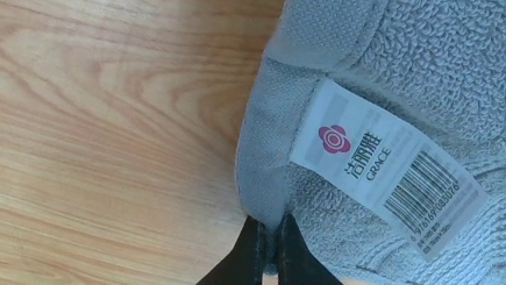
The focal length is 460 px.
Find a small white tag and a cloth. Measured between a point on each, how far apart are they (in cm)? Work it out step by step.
Small white tag: at (372, 155), depth ≈ 13.1 cm
Cloth: at (470, 7), depth ≈ 10.8 cm
Gap across the image ≈ 4.0 cm
Depth gap = 13.1 - 10.8 = 2.3 cm
Distance = √(gap across the image² + depth gap²) = √(4.0² + 2.3²) = 4.6 cm
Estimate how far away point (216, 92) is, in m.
0.120
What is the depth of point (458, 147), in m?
0.132
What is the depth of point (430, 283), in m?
0.171
